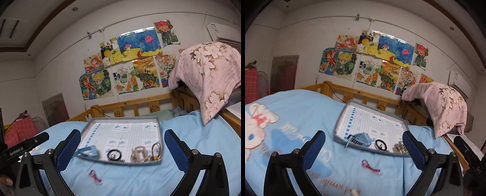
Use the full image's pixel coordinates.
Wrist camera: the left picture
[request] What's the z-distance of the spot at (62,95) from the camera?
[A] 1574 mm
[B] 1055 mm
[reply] [A]
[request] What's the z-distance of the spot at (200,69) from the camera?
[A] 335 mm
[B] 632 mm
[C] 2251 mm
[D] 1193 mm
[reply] [A]
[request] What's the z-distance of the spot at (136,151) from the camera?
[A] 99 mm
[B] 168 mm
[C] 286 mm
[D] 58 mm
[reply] [C]
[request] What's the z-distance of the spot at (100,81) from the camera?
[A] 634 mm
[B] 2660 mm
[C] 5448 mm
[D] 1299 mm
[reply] [D]
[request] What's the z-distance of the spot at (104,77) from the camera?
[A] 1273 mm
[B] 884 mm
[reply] [A]
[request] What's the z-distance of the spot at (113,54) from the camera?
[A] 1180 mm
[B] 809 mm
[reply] [A]
